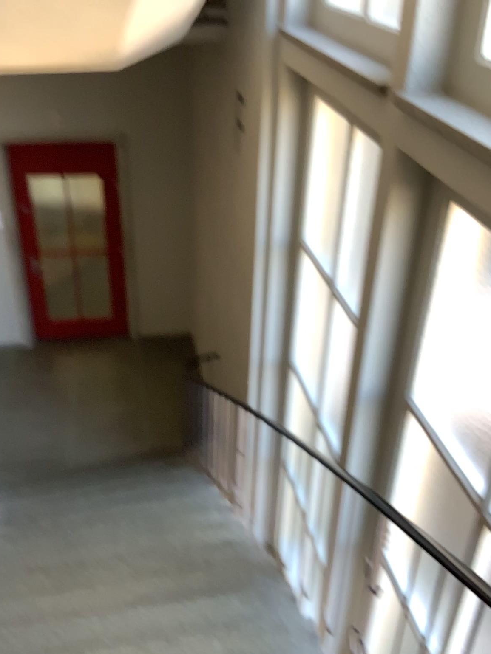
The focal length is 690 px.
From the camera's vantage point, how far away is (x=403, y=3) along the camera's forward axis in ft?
7.39

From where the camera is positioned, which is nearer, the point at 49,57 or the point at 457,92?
the point at 457,92

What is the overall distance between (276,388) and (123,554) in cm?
161

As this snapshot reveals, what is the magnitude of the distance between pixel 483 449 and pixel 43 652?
203 cm

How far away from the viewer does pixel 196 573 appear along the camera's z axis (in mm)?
3594

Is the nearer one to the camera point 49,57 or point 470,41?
point 470,41

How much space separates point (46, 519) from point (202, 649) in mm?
2124

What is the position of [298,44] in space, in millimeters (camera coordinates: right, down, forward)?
(267, -1430, 3493)

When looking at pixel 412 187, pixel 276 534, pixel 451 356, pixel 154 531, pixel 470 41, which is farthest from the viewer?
pixel 154 531

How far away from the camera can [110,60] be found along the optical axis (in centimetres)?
403

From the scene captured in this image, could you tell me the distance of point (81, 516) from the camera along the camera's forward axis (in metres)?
4.65

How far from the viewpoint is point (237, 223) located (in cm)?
485

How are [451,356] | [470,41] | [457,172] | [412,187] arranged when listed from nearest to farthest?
[457,172] < [470,41] < [412,187] < [451,356]

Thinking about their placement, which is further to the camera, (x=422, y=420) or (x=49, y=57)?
(x=49, y=57)

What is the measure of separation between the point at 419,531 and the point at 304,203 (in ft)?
6.86

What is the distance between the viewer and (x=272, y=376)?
4.90 m

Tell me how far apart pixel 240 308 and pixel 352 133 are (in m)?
1.96

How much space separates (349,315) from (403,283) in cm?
88

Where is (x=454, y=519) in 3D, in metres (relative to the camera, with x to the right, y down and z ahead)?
(0.78, 0.72, 2.55)

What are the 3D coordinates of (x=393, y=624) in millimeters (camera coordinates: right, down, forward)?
(590, 1183, 2705)

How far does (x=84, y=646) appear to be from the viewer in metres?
2.95

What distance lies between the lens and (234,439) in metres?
4.63

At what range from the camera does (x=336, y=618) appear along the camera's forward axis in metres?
3.39
